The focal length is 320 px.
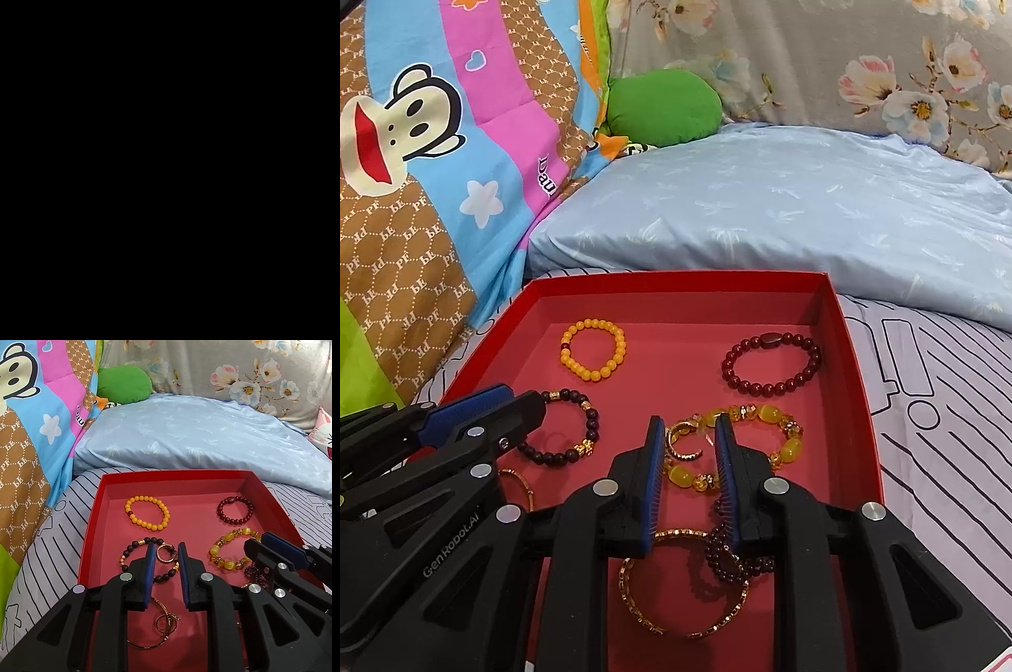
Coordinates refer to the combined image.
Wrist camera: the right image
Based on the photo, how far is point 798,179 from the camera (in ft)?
1.366

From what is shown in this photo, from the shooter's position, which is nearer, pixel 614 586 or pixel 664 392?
pixel 614 586

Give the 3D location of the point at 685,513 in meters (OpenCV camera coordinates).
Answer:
(0.004, 0.090, 0.146)

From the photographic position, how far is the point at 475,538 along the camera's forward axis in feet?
0.170

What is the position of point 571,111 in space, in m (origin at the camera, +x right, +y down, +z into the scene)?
(-0.189, -0.397, 0.443)

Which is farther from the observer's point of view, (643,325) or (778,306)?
(643,325)

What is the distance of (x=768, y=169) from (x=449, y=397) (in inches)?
20.57

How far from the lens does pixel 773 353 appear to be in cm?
21.8

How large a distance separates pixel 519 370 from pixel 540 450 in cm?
8.3

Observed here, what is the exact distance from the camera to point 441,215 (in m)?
0.266

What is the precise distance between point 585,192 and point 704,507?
19.33 inches

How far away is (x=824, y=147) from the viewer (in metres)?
0.610

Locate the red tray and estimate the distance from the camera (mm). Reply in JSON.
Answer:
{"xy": [850, 386], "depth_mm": 144}

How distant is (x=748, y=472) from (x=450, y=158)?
0.438m

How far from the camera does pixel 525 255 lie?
15.20 inches

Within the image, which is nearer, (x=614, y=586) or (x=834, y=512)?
(x=834, y=512)

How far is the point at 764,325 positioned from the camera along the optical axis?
240 millimetres

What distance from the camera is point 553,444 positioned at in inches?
7.37

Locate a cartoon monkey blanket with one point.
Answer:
[393, 171]
